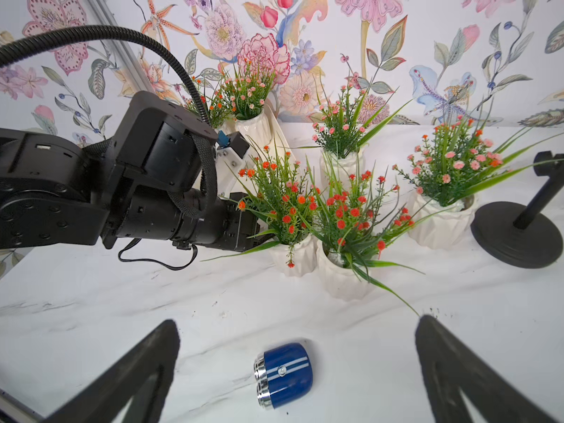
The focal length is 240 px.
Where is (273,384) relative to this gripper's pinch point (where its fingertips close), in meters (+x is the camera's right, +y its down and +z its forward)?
(-0.015, 0.146, 0.194)

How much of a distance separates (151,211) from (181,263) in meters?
0.28

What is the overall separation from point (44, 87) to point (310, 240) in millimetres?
728

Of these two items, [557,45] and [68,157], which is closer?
[68,157]

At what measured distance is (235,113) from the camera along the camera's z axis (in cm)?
57.5

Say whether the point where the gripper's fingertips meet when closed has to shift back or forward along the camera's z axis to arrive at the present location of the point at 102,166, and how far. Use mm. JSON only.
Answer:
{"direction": "forward", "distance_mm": 101}

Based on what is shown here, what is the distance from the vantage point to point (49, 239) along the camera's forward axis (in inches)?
6.75

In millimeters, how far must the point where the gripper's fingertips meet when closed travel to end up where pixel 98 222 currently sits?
171

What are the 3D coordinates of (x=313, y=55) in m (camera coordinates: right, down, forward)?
(0.077, -0.351, 0.555)

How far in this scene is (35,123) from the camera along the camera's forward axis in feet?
1.91

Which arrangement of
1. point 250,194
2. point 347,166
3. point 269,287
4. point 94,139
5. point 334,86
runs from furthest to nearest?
point 94,139 > point 334,86 > point 347,166 > point 269,287 > point 250,194

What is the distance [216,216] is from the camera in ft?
0.89

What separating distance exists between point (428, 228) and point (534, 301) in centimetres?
15.3

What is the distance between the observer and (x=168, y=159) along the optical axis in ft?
0.65

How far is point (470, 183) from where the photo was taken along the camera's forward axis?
0.955 feet

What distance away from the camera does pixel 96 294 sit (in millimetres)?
460

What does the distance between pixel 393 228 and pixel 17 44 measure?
32.5 centimetres

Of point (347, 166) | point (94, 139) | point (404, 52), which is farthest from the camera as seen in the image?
point (94, 139)

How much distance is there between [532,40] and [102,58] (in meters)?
1.02

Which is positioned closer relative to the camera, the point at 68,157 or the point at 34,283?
the point at 68,157

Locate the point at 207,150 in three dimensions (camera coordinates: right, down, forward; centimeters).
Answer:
(-6.1, -4.8, 19.9)

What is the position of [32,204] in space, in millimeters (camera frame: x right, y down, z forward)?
(-156, -4, 157)

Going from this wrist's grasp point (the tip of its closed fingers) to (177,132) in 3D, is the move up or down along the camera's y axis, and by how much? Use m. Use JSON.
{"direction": "up", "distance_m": 0.106}

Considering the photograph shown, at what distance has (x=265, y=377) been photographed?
0.972ft

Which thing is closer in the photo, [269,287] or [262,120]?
[269,287]

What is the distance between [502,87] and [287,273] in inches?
22.90

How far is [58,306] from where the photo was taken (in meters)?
0.46
